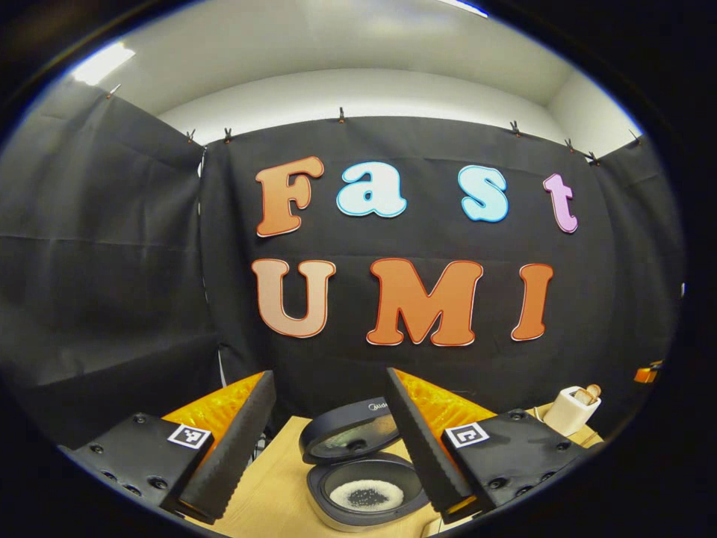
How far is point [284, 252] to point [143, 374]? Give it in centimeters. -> It's about 68.9 centimeters.
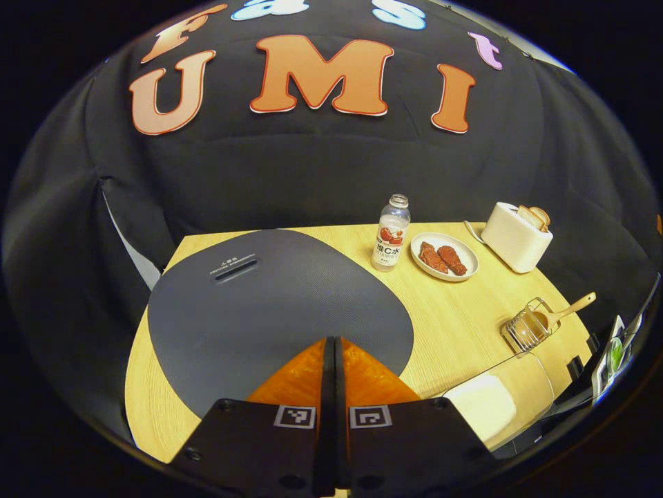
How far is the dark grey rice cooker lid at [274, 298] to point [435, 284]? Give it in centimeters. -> It's about 37.4 centimeters.
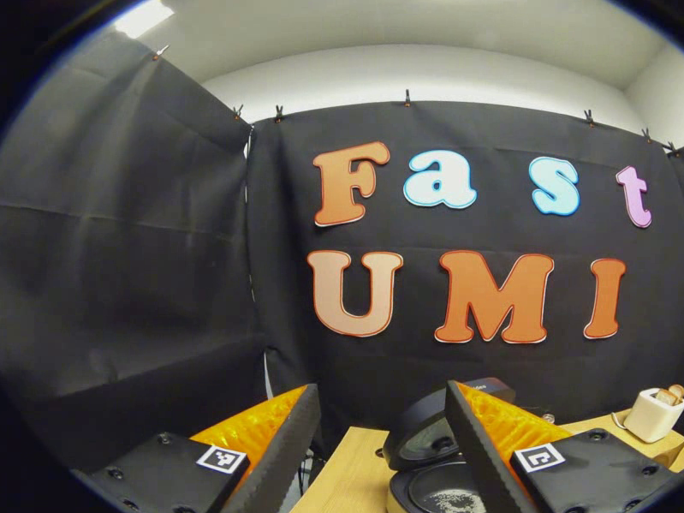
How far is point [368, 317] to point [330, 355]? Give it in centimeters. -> It's about 22.7 centimeters.
